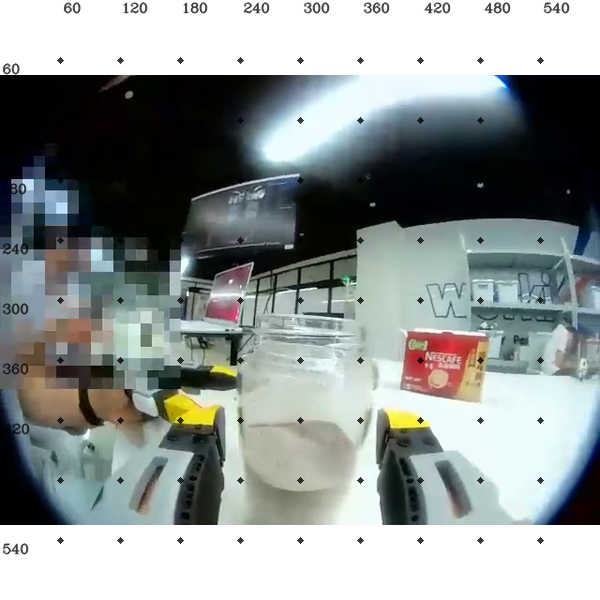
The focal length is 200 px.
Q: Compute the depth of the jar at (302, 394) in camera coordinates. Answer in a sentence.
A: Measured from the camera, the jar at (302, 394) is 8 centimetres away.
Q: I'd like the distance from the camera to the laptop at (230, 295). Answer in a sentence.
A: The distance between the lens and the laptop at (230, 295) is 75 centimetres.
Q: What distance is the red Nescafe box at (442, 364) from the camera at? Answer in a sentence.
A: The range from the camera to the red Nescafe box at (442, 364) is 41 centimetres.
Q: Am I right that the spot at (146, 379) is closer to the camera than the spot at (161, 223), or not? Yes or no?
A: Yes
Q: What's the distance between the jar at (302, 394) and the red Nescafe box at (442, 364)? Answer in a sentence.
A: The Euclidean distance from the jar at (302, 394) to the red Nescafe box at (442, 364) measures 50 centimetres.
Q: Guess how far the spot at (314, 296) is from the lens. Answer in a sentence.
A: The camera depth at the spot at (314, 296) is 455 centimetres.
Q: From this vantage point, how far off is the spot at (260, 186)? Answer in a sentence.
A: The distance from the camera to the spot at (260, 186) is 69 centimetres.
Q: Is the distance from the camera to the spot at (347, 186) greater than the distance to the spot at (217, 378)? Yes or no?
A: Yes
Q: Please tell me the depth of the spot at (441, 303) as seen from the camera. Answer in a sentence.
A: The range from the camera to the spot at (441, 303) is 215 centimetres.
